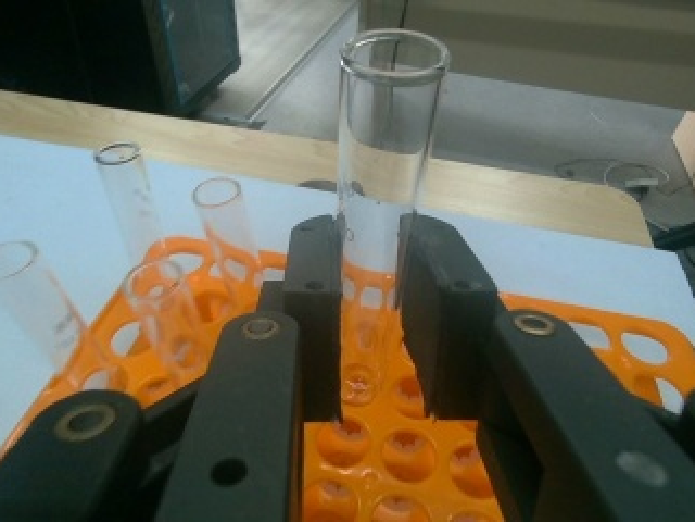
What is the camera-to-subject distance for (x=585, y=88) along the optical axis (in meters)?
1.292

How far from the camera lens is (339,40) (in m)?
2.468

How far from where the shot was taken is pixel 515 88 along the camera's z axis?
215.6 cm

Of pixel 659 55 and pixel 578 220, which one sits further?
pixel 659 55

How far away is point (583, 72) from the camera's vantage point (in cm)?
126.3

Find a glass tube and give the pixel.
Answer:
(387, 153)

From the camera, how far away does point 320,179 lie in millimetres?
388

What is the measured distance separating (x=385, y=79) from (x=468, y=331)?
0.136 ft

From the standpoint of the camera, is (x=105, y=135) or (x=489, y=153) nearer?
(x=105, y=135)

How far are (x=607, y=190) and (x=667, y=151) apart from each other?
1763mm

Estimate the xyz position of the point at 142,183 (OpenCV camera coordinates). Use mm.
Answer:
(-73, -27, 165)

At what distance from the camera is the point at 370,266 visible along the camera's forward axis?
8.8 cm

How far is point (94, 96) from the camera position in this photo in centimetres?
137.0

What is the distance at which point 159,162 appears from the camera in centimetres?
35.9

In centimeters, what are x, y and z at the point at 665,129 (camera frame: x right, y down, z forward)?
(128.7, -53.2, 192.9)

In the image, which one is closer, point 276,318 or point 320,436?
point 276,318

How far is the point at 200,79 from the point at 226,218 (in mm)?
1745

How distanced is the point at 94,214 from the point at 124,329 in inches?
6.08
